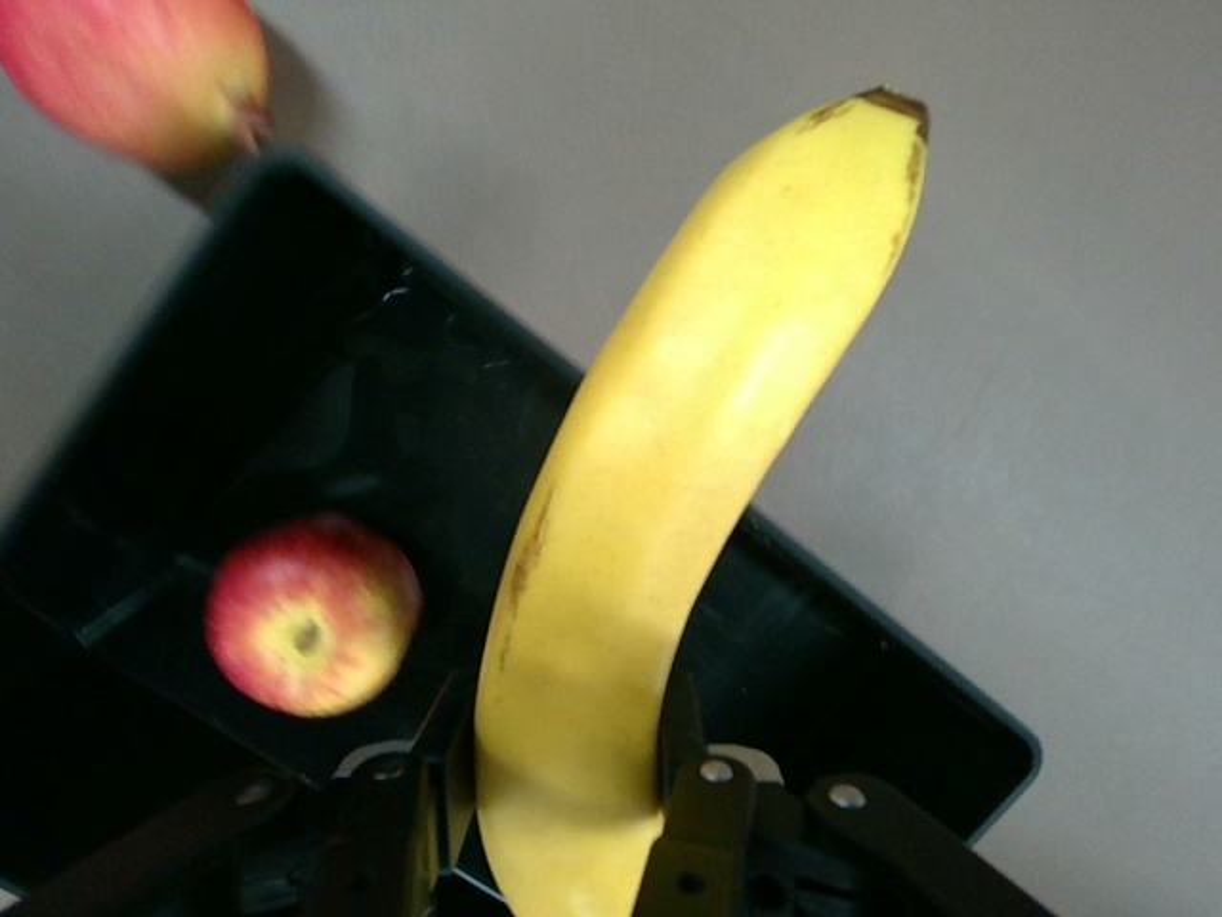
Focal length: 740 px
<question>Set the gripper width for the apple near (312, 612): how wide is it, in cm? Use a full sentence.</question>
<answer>A grasp on the apple near (312, 612) requires a jaw opening of about 7.1cm.</answer>
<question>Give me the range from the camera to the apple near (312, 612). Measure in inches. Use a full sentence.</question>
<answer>The camera sees the apple near (312, 612) at a depth of 10.0in.</answer>
